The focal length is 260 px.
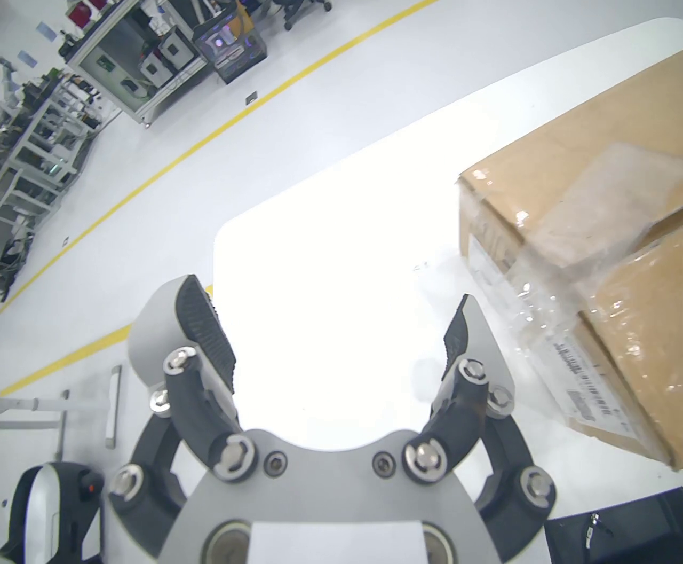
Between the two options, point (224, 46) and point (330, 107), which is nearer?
point (330, 107)

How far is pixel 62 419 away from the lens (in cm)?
159.1

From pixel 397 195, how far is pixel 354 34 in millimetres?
2069

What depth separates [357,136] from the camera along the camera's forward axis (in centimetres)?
136.9

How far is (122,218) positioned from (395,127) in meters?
2.36

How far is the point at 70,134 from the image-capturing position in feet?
11.17

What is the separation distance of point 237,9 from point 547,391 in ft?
9.71

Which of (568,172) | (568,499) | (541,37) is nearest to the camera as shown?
(568,172)

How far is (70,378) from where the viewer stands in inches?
67.37

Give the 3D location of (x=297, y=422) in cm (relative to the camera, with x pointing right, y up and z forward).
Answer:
(-5.1, -20.5, 37.3)

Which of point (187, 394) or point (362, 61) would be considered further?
point (362, 61)

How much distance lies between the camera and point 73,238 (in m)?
2.52

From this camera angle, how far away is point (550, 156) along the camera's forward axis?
0.19m

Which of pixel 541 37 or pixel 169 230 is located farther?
pixel 169 230

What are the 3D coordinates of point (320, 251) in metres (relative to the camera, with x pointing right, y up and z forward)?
(-0.019, 0.058, 0.457)

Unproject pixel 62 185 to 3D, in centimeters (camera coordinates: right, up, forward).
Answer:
(-373.8, 136.4, 324.3)

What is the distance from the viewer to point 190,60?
2309 millimetres

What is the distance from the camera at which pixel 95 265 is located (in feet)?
6.89

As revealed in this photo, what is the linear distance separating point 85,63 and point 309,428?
3.73 metres

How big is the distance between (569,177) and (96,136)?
5364 millimetres

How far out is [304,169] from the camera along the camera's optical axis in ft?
4.74

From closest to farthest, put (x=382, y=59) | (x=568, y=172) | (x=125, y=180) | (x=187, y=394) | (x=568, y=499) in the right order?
(x=187, y=394)
(x=568, y=172)
(x=568, y=499)
(x=382, y=59)
(x=125, y=180)

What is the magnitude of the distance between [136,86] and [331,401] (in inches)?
141.02
